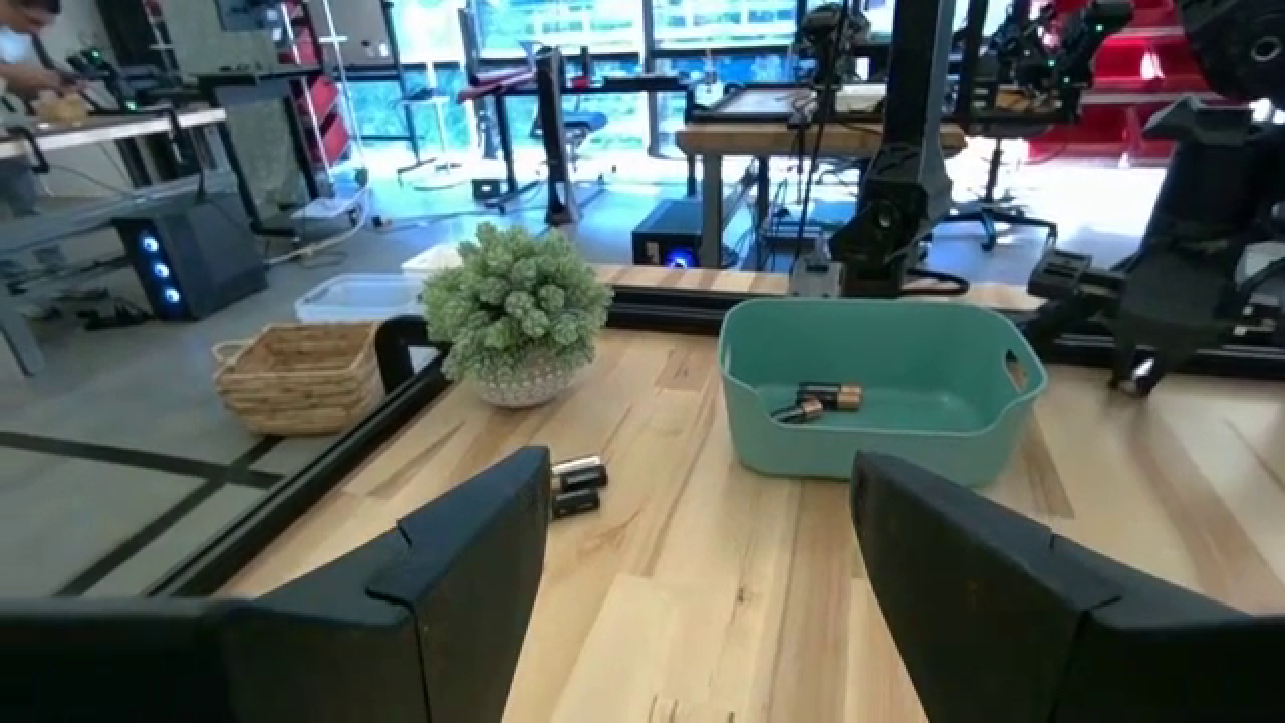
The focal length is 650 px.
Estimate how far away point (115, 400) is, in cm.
230.7
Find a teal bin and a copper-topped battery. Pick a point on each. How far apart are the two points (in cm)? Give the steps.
Teal bin: at (944, 364), depth ~ 51.3 cm
Copper-topped battery: at (836, 394), depth ~ 51.7 cm
Difference in the image plane ~ 8.9 cm
Depth difference = 51.7 - 51.3 = 0.4 cm
Total distance = sqrt(difference in the image plane**2 + depth difference**2) = sqrt(8.9**2 + 0.4**2) = 8.9 cm
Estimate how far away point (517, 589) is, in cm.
8.7
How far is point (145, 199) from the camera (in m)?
2.816
